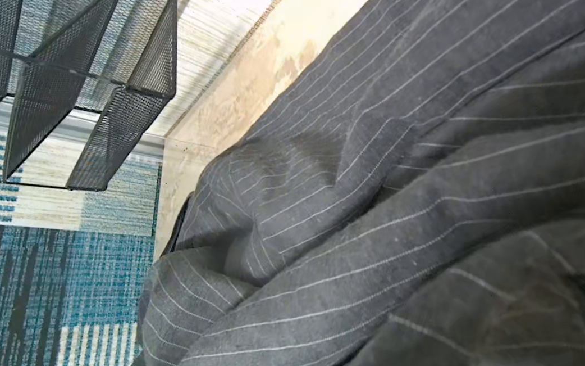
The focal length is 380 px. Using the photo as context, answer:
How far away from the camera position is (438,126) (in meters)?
0.171

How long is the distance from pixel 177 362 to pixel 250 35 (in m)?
0.338

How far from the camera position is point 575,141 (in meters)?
0.100

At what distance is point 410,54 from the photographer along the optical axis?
0.537 feet

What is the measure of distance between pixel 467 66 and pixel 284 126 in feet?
0.745

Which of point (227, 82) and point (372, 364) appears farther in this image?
point (227, 82)

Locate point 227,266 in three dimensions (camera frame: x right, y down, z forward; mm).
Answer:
(-47, 62, 319)

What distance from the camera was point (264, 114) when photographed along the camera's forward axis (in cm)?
40.0

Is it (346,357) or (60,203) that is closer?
(346,357)

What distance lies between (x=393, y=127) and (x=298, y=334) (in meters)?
0.105

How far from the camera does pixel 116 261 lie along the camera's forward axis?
0.736 meters

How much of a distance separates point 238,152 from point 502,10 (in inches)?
10.95

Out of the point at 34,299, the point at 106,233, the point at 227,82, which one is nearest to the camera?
the point at 227,82

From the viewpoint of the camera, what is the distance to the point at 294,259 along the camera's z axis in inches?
9.87

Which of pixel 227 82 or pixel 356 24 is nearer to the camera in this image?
pixel 356 24

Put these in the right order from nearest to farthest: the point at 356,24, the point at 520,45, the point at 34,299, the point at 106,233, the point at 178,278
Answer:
the point at 520,45, the point at 356,24, the point at 178,278, the point at 34,299, the point at 106,233

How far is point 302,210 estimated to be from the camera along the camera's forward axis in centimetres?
23.4

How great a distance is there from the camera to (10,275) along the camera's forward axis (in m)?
0.663

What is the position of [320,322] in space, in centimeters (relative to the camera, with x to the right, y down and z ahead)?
(1.5, 6.0, 17.6)

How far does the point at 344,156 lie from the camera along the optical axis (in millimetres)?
203

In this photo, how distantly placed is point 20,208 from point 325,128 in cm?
59.6

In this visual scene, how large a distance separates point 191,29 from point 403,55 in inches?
16.06

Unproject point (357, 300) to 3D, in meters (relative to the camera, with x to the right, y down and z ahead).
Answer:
(0.029, 0.047, 0.160)
